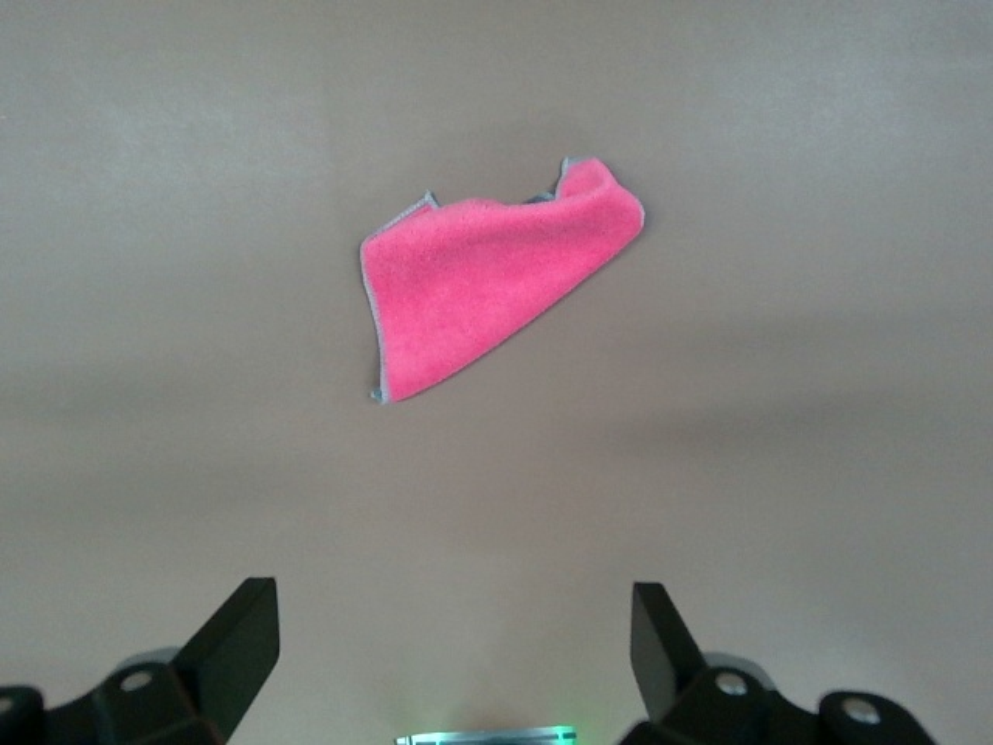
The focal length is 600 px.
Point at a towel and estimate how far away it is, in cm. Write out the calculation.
Position in the image: (460, 275)
Endpoints: (377, 330), (605, 166)
Span in the image = √((605 - 377)² + (330 - 166)²) = 281 px
Real span ≈ 23.6 cm
Distance from the camera = focal length · real span / span in the image = 600 · 23.6 / 281 = 50.4 cm
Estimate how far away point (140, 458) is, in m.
0.557
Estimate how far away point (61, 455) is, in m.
0.556
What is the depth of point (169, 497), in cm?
56.7
